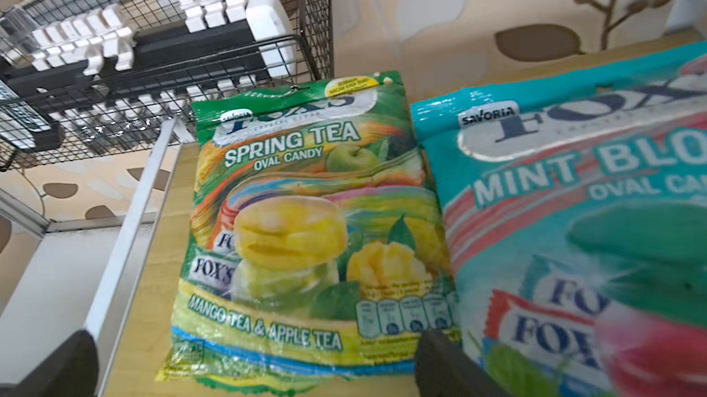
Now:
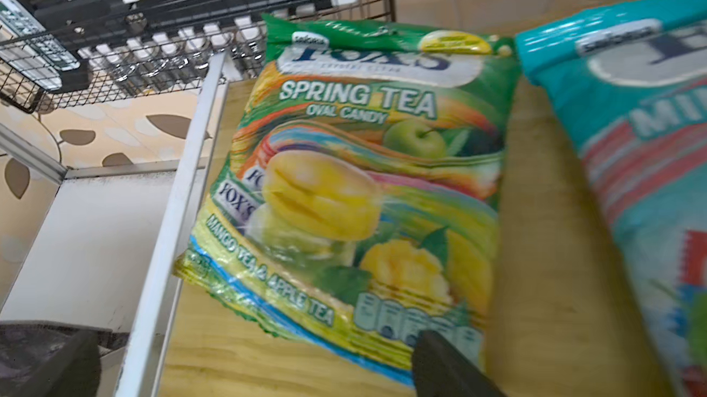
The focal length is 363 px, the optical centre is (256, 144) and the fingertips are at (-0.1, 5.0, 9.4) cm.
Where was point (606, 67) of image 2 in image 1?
[466, 141]
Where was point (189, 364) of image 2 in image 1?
out of view
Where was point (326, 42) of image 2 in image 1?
[250, 113]
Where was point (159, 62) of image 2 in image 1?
[123, 124]
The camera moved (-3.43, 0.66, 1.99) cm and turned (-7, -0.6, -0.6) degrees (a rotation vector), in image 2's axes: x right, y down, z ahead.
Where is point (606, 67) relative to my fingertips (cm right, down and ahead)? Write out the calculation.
Match in image 1: (466, 141)
Lens distortion: small
With the camera's turn undone = (466, 141) rotated by (7, 0.6, 0.6) degrees = (473, 98)
Shift in x = 473 - 606 = -133 px
Pixels from centre = 473 - 256 = 217 px
Depth = (focal length * move right - pixels from centre * move ahead) / shift = (363 * (-3.43) - 217 * 1.99) / (-133) = (-1245.09 - 431.83) / (-133) = -1676.92 / (-133) = 12.6 cm
Right of the camera: about 12.1 cm
Down from the camera: about -2.5 cm
From the fingertips = (right, down, depth) - fingertips = (12.1, -2.5, 12.6) - (-0.1, 5.0, 9.4) = (12.2, -7.5, 3.2) cm
Between the fingers? no
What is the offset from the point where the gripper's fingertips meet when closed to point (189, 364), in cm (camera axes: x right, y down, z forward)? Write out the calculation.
Match in image 1: out of view, so can't triangulate
Depth by eye: about 16.4 cm
Right of the camera: about -3.1 cm
Down from the camera: about 9.3 cm
From the fingertips = (right, down, depth) - fingertips = (-3.1, 9.3, 16.4) - (-0.1, 5.0, 9.4) = (-3.0, 4.3, 7.0) cm
Between the fingers? no
